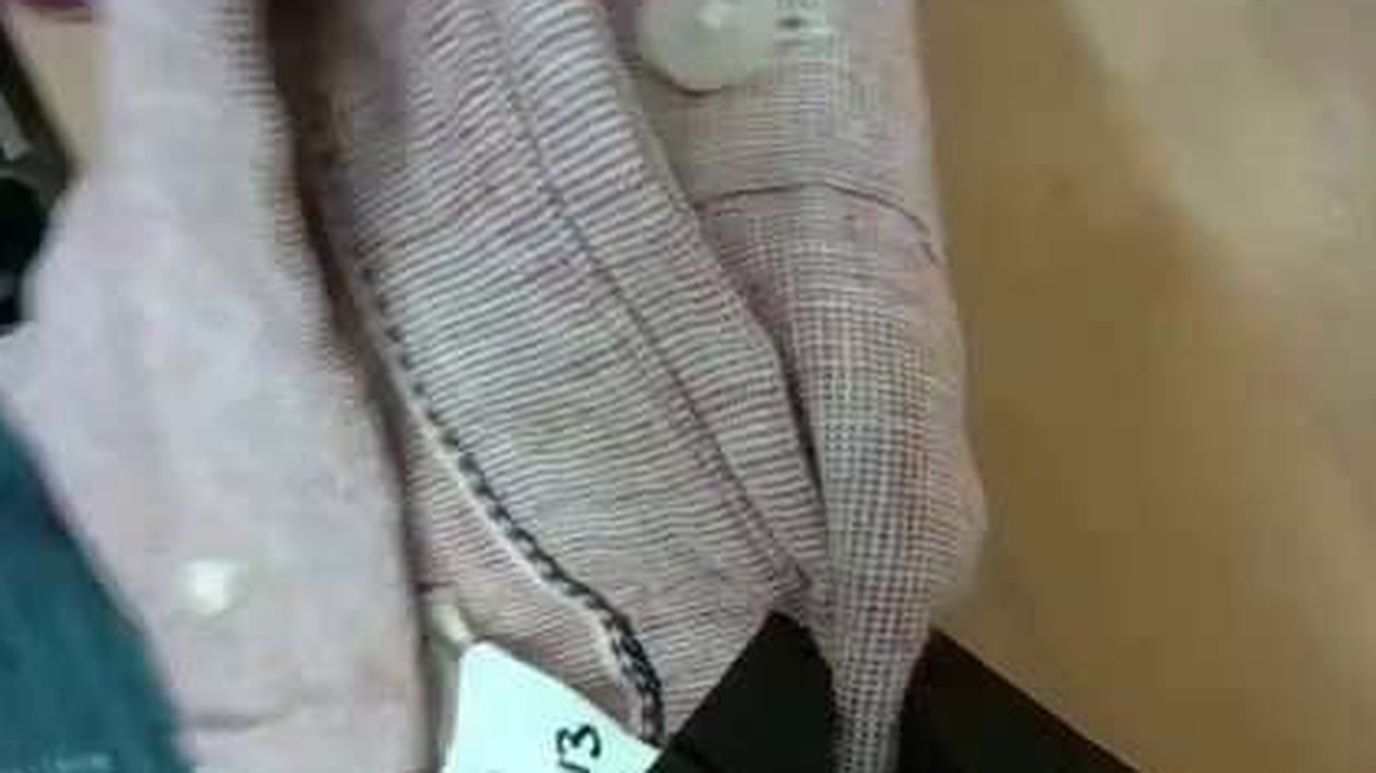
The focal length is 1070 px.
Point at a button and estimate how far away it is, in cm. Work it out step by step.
Pixel: (712, 11)
Edges: (640, 18), (778, 18)
Apparent size = 778 - 640 = 138 px
Physical size ≈ 1.6 cm
Distance = focal length * physical size / apparent size = 1070 * 1.6 / 138 = 12.4 cm
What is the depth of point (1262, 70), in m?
0.114
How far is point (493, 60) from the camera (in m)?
0.125
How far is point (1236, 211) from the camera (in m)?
0.119
